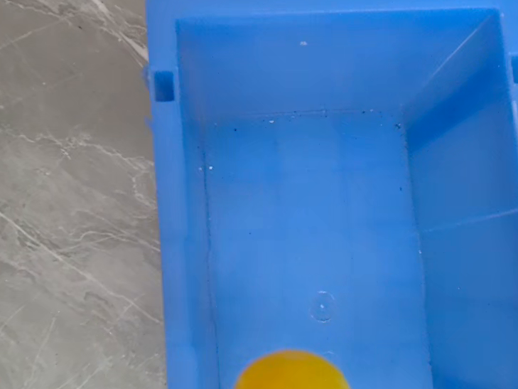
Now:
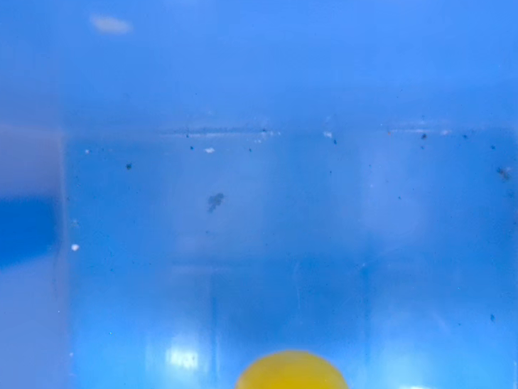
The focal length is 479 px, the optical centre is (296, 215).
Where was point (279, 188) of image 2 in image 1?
[303, 137]
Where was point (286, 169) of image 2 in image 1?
[305, 129]
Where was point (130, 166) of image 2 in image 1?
[235, 130]
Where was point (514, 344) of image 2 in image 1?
[413, 201]
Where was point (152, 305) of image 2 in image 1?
[247, 194]
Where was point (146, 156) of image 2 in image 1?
[242, 126]
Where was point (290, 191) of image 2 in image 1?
[308, 138]
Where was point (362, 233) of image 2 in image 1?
[342, 155]
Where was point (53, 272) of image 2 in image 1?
[204, 176]
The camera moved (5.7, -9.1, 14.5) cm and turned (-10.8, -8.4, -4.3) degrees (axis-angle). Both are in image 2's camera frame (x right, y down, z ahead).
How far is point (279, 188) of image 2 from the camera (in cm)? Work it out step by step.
Same point in image 1: (303, 137)
Lens distortion: small
Without the rotation = (303, 137) rotated by (10.8, 8.4, 4.3) degrees = (386, 42)
Shift in y = 42 - 188 = -146 px
Pixels from centre = 42 - 215 = -173 px
Depth = (focal length * move down - pixels from centre * move ahead) / shift = (479 * (-9.1) - (-173) * 14.5) / (-146) = (-4358.9 - (-2508.5)) / (-146) = -1850.4 / (-146) = 12.7 cm
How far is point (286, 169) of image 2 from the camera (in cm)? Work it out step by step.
Same point in image 1: (305, 129)
Lens distortion: small
Without the rotation = (305, 129) rotated by (10.8, 8.4, 4.3) degrees = (389, 33)
Shift in y = 33 - 169 = -136 px
Pixels from centre = 33 - 215 = -182 px
Depth = (focal length * move down - pixels from centre * move ahead) / shift = (479 * (-9.1) - (-182) * 14.5) / (-136) = (-4358.9 - (-2639)) / (-136) = -1719.9 / (-136) = 12.6 cm
